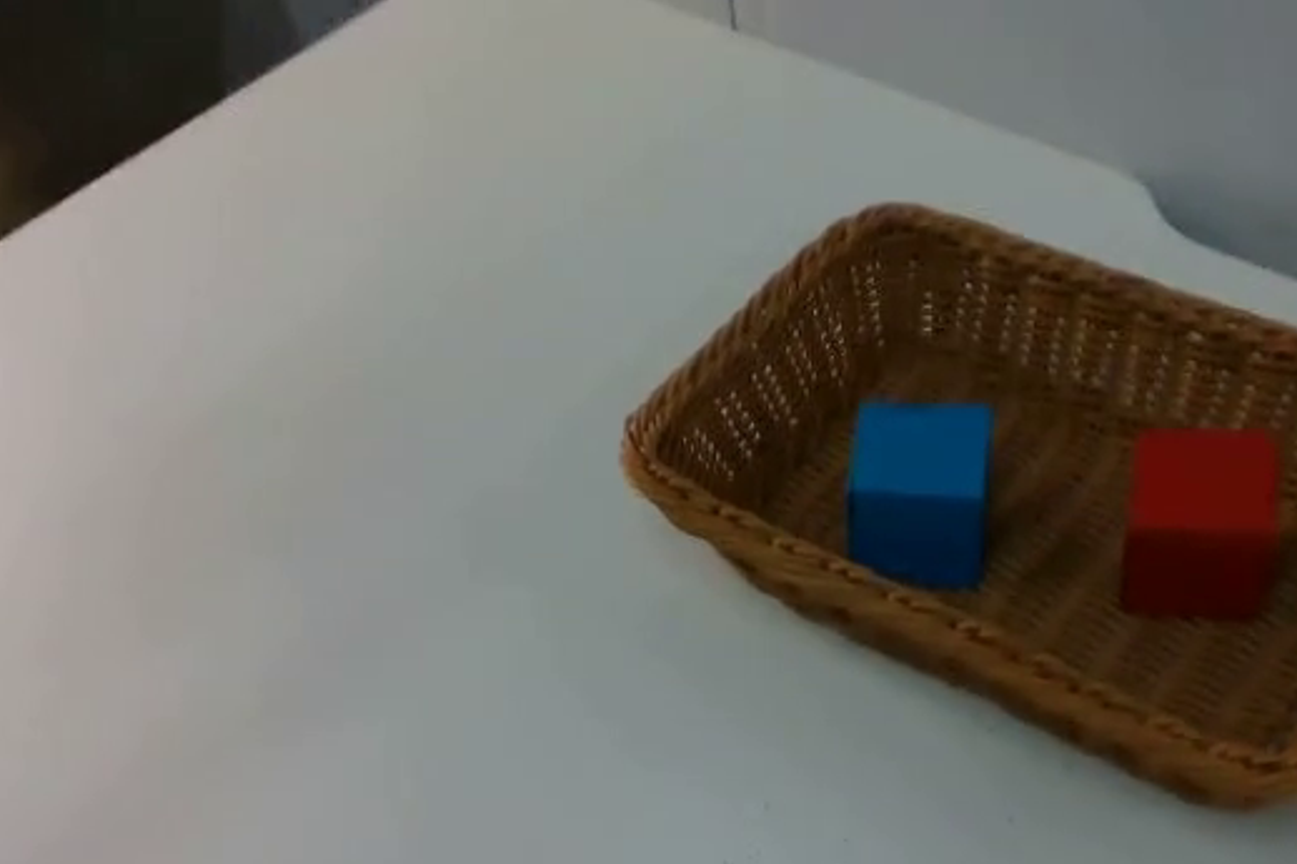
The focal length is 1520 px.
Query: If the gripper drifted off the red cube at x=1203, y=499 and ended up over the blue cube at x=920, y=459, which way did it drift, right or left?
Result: Left
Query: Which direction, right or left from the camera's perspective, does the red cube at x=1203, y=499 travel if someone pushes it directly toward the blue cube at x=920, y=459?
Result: Left
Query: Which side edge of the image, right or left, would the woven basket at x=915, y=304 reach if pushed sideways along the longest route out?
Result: Left
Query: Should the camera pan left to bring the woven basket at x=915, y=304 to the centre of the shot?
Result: No
